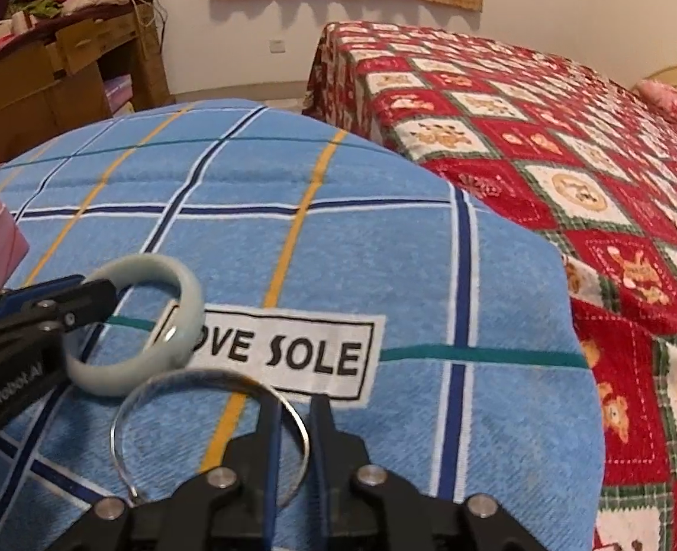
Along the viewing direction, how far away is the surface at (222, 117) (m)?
0.280 metres
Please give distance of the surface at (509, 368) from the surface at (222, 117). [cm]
28.4 centimetres
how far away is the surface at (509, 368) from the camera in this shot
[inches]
4.4 inches
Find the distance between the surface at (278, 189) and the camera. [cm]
19.5 centimetres
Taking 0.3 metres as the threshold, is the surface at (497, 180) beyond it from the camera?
No
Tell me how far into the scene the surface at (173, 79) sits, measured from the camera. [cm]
182.0 centimetres
